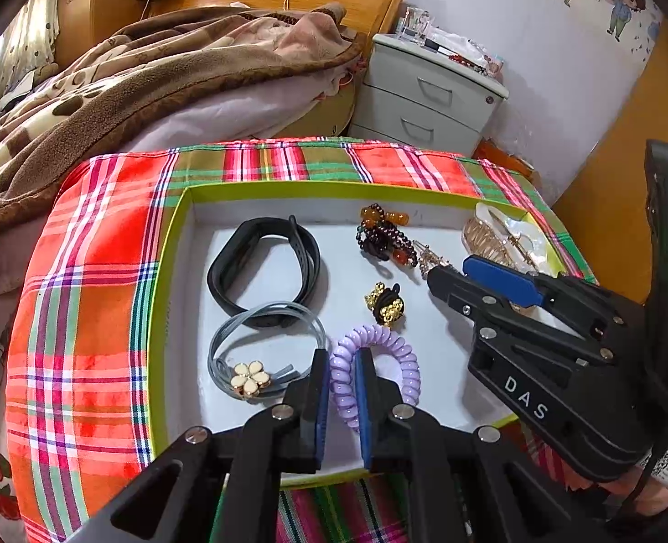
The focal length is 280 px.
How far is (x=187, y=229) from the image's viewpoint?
14.2 cm

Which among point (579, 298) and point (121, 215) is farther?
point (121, 215)

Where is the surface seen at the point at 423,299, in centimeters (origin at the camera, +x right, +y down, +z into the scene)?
(5.5, 1.7, 16.6)

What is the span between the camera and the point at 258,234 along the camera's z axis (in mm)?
155

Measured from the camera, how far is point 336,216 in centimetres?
18.1

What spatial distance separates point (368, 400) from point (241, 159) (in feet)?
0.68

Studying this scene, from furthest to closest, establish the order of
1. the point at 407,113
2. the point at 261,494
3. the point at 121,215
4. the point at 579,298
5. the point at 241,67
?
the point at 407,113 > the point at 241,67 > the point at 121,215 > the point at 579,298 > the point at 261,494

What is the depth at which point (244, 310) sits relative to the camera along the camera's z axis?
12.6 cm

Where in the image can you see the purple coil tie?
[392, 352]

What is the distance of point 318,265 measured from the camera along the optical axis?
146 millimetres

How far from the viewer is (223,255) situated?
0.446 feet

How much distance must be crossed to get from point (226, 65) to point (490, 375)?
528mm

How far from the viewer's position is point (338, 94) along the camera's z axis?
0.67 metres

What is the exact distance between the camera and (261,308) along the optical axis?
119 millimetres

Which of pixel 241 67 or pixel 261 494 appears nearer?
pixel 261 494

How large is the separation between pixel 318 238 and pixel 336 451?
0.12 meters

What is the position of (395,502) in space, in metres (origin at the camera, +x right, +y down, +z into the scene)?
(0.029, 0.109, 0.097)

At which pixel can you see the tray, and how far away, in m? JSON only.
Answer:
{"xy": [171, 263], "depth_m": 0.121}
